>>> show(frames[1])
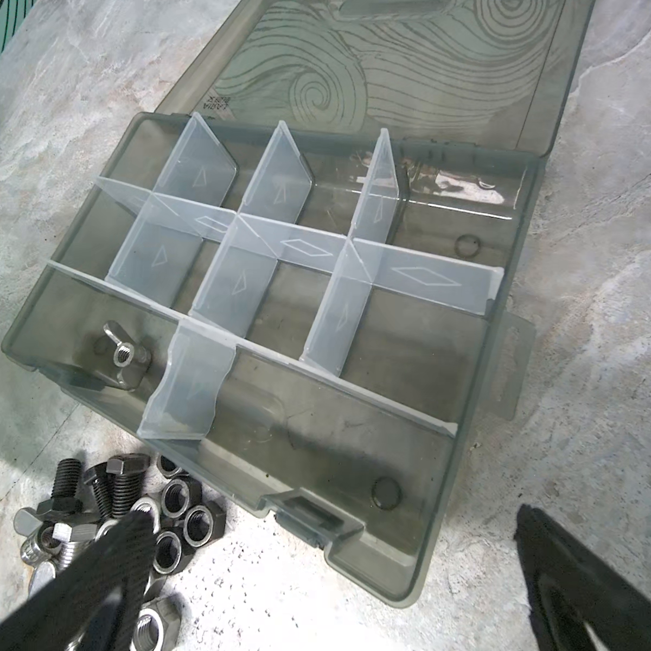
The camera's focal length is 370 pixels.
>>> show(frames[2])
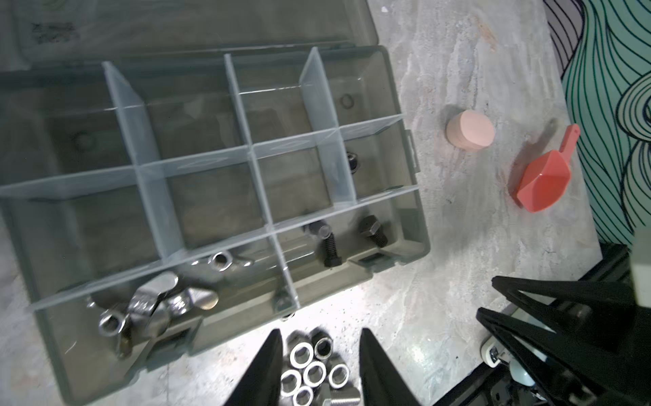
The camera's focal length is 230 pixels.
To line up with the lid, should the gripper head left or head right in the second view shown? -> left
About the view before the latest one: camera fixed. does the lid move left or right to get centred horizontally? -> left
